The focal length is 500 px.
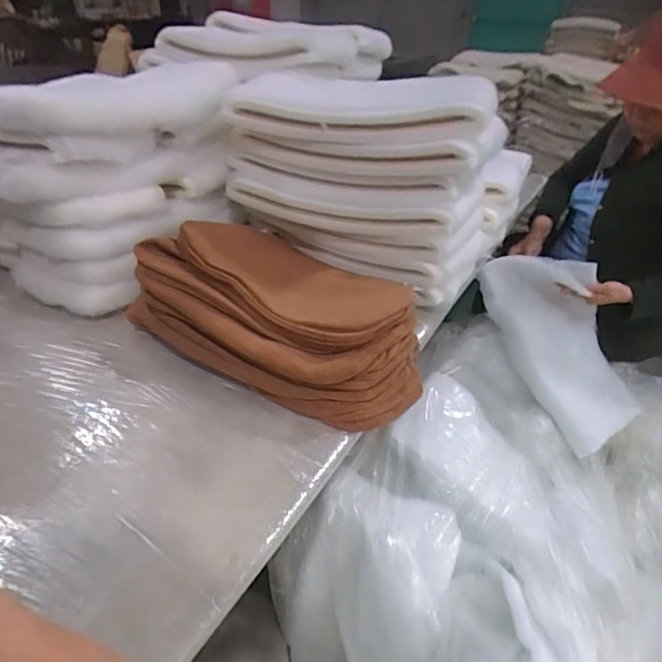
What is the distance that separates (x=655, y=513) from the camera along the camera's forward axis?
3.998 feet

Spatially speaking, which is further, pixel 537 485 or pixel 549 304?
pixel 549 304

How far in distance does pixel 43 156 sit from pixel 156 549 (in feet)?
1.995

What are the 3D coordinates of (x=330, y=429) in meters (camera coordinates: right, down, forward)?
(-0.001, 0.142, 0.724)

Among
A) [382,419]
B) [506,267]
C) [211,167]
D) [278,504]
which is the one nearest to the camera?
[278,504]

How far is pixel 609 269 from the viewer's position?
140.3cm

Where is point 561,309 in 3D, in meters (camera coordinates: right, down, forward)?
(0.593, -0.056, 1.293)

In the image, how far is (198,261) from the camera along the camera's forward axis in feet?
2.825

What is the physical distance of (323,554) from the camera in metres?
0.888

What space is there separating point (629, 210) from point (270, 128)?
3.251 ft

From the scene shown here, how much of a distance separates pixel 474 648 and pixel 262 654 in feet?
1.925

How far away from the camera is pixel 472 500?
37.35 inches

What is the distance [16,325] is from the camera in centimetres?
90.1

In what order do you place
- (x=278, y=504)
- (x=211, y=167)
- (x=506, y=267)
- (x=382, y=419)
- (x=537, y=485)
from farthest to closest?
(x=506, y=267) > (x=537, y=485) > (x=211, y=167) > (x=382, y=419) > (x=278, y=504)

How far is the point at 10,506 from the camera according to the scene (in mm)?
597

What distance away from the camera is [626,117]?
4.065ft

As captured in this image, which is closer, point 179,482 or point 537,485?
point 179,482

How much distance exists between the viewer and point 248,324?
751 mm

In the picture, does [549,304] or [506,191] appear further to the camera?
[549,304]

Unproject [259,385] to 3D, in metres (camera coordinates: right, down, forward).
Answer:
(-0.106, 0.080, 0.742)

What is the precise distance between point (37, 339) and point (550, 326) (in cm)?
117.2

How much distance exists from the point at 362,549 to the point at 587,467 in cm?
69.1

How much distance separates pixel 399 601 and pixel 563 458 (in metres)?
0.577
